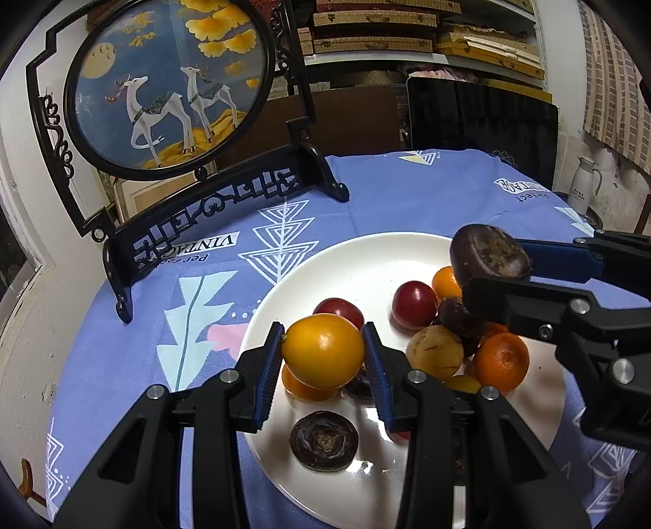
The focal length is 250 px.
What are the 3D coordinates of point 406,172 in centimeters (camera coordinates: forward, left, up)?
(43.4, -16.2, 18.1)

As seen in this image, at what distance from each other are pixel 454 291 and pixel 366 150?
0.989m

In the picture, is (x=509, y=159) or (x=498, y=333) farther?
(x=509, y=159)

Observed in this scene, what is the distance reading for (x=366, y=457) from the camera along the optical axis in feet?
0.418

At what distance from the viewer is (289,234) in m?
0.337

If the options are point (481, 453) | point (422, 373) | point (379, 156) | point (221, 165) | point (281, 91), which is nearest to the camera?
point (481, 453)

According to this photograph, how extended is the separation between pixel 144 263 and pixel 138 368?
0.175 m

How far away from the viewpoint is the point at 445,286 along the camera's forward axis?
18.9cm

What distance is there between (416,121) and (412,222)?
822 millimetres

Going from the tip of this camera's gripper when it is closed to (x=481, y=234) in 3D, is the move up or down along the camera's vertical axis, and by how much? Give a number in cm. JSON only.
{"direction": "up", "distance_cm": 4.9}

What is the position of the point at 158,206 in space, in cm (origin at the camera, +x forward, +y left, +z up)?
(29.0, 22.9, 8.6)

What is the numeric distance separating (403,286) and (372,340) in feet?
0.322

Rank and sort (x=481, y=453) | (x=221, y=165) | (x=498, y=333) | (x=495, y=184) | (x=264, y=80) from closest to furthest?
(x=481, y=453), (x=498, y=333), (x=264, y=80), (x=495, y=184), (x=221, y=165)

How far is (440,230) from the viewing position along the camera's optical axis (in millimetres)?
295

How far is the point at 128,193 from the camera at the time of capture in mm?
969

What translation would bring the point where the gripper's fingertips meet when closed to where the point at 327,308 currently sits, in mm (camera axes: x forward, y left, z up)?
(47, -4, 6)

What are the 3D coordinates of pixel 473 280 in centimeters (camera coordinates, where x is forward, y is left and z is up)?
(8.1, -5.6, -0.5)

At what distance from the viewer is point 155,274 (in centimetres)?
31.6

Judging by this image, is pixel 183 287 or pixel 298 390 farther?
pixel 183 287

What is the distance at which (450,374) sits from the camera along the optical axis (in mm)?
134

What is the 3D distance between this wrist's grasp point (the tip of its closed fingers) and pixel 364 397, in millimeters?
65

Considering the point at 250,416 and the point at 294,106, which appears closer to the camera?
the point at 250,416

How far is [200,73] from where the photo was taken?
227mm

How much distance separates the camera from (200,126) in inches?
10.63

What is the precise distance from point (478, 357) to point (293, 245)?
0.813 ft

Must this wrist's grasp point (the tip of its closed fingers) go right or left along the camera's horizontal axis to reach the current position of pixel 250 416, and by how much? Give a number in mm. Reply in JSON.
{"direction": "left", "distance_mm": 21}

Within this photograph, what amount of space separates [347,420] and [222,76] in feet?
1.310
